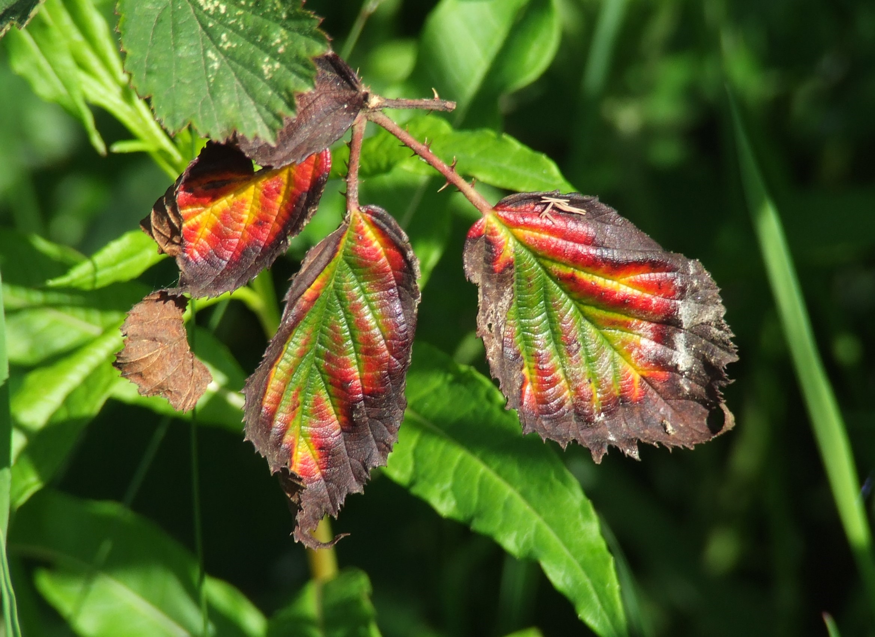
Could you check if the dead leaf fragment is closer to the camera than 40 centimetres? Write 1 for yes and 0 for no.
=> 1
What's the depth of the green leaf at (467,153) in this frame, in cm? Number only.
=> 22.6
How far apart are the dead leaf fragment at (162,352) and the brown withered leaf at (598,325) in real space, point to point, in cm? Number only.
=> 7.4
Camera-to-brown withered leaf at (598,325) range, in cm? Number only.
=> 21.3
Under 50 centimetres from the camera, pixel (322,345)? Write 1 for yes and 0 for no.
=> 1
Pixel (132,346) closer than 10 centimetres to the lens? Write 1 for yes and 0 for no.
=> 0
